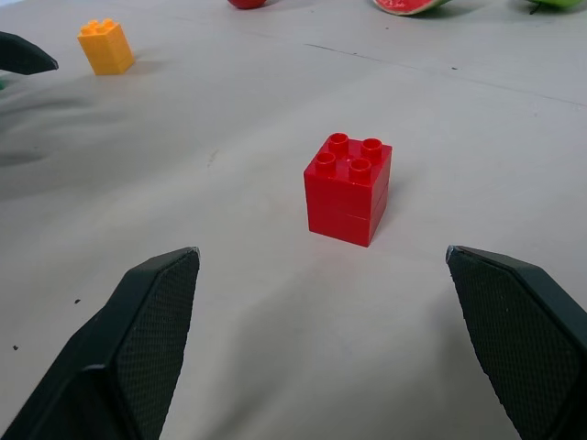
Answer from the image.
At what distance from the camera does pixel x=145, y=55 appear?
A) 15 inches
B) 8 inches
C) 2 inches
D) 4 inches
A
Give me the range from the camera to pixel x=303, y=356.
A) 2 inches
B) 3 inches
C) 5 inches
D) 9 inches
C
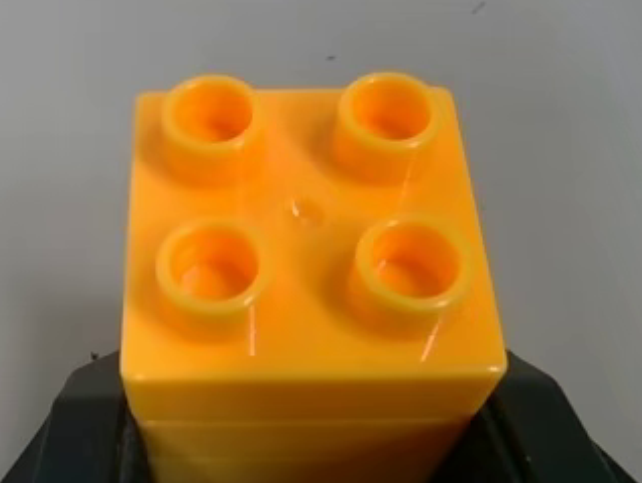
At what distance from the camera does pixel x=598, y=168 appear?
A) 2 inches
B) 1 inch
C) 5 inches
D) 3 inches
C
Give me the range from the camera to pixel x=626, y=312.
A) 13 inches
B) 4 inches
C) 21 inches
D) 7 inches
B
